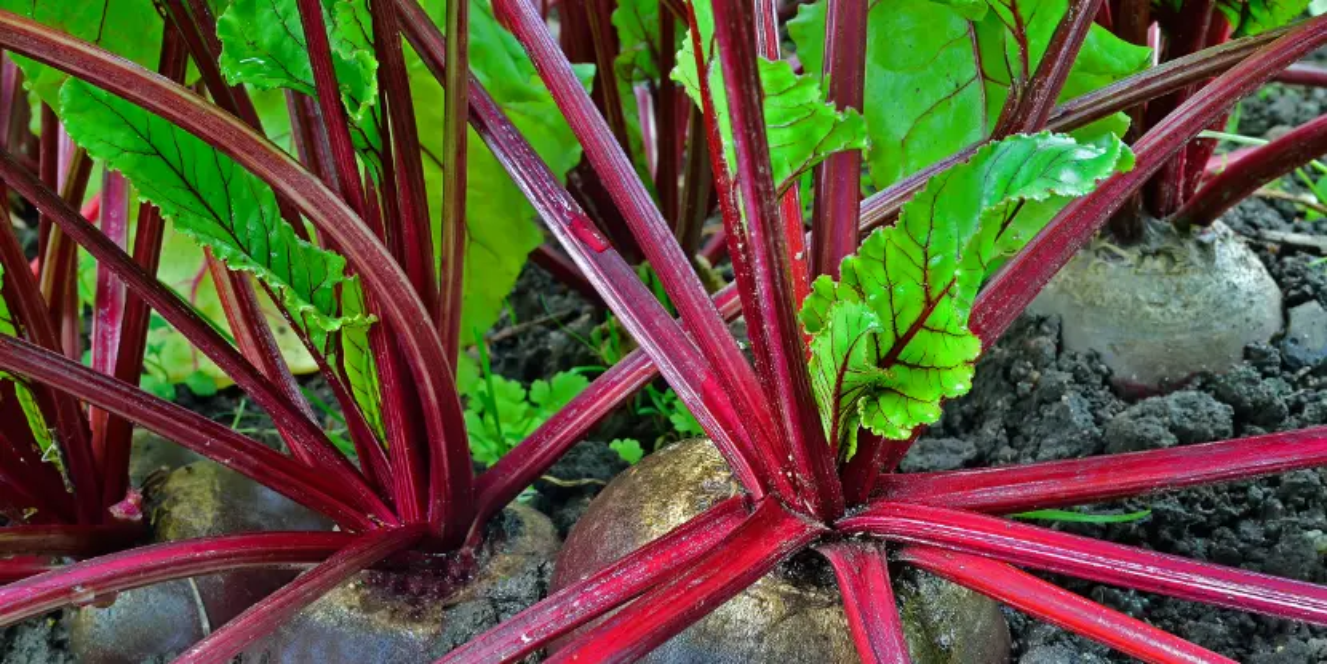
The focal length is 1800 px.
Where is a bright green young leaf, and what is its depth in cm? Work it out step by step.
Position in the image: (936, 284)
Edge pixels: (824, 418), (1060, 136)
Apparent size = √((1060 − 824)² + (418 − 136)²) = 368 px
Physical size ≈ 7.9 cm
Distance from the camera = focal length × physical size ÷ apparent size = 1800 × 7.9 ÷ 368 = 38.6 cm
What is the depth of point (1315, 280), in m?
0.576
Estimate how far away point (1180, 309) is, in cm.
53.9
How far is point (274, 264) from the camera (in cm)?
42.0
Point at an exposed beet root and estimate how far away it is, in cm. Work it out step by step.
Position in the image: (1164, 306)
Edge pixels: (1030, 309), (1279, 300)
Apparent size = √((1279 − 1030)² + (309 − 300)²) = 249 px
Physical size ≈ 7.5 cm
Distance from the camera = focal length × physical size ÷ apparent size = 1800 × 7.5 ÷ 249 = 54.2 cm
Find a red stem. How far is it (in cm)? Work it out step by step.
Position in the image: (135, 314)
Edge pixels: (106, 506), (176, 32)
Apparent size = √((176 − 106)² + (506 − 32)²) = 479 px
Physical size ≈ 13.0 cm
Distance from the camera = focal length × physical size ÷ apparent size = 1800 × 13.0 ÷ 479 = 48.9 cm
